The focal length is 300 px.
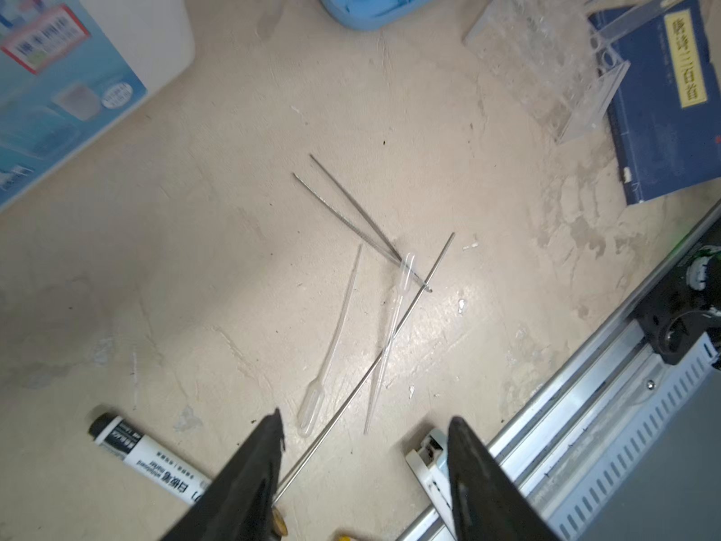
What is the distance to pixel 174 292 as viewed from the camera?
0.21 meters

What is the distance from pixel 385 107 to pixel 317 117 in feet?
0.19

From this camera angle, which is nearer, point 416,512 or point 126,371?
point 126,371

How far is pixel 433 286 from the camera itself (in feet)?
0.85

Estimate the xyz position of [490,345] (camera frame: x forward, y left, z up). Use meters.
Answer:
(0.272, -0.116, -0.062)

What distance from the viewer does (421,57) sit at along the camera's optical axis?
10.06 inches

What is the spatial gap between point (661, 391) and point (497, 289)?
223 millimetres

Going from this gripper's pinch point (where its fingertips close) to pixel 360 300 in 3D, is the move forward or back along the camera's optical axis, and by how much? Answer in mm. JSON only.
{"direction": "forward", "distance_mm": 148}

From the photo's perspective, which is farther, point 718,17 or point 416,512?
point 718,17

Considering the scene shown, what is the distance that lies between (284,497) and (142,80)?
0.924 feet

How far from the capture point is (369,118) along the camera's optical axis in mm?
245

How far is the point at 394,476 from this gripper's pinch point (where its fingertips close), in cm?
19.1

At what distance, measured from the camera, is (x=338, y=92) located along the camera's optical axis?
239 millimetres

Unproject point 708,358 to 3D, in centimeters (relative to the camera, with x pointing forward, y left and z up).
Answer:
(33.7, -39.0, -9.1)

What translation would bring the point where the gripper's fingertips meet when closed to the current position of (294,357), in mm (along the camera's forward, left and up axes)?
(136, 50, -13)

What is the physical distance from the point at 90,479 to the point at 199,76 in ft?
0.86

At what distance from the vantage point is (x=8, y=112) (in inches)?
5.44

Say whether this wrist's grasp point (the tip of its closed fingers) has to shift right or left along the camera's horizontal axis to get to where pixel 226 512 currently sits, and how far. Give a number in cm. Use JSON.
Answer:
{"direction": "left", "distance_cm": 2.7}

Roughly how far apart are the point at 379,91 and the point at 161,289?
8.55 inches

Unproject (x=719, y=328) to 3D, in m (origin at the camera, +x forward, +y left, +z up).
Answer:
(0.340, -0.407, -0.062)

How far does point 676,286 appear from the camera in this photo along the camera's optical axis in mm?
314

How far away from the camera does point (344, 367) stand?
24.1cm

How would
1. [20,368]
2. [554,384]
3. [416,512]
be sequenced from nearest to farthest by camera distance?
[20,368] < [416,512] < [554,384]

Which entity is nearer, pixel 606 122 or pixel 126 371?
pixel 126 371

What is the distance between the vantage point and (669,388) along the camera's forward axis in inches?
12.60

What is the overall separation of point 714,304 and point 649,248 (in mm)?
78

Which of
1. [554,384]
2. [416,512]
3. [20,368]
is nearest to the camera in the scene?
[20,368]
